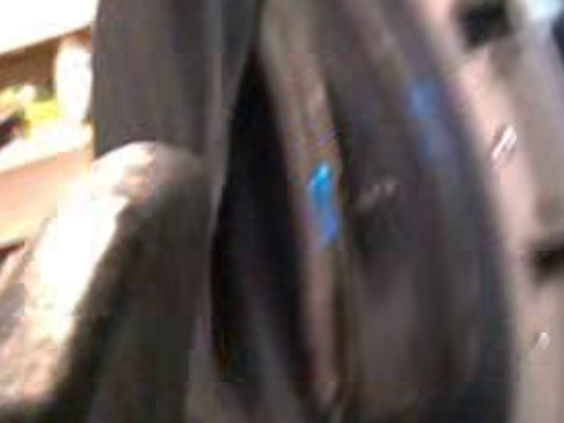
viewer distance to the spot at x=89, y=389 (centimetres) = 6.3
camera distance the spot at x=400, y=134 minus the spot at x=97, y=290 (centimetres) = 25.1
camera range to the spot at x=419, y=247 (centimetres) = 32.5
